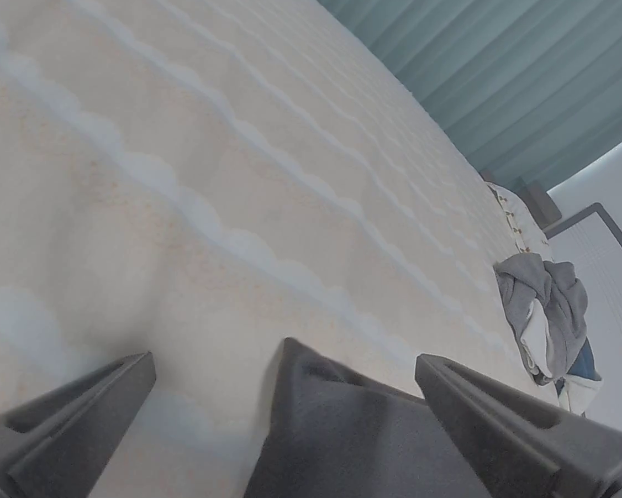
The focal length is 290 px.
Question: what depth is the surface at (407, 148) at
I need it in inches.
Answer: 16.6

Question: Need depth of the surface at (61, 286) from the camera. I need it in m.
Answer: 0.068

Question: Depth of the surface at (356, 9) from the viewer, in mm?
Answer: 1052

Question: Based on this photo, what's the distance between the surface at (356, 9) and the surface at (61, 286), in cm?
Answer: 150.7

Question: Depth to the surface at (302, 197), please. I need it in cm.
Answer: 17.0

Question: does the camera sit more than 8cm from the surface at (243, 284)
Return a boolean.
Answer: true

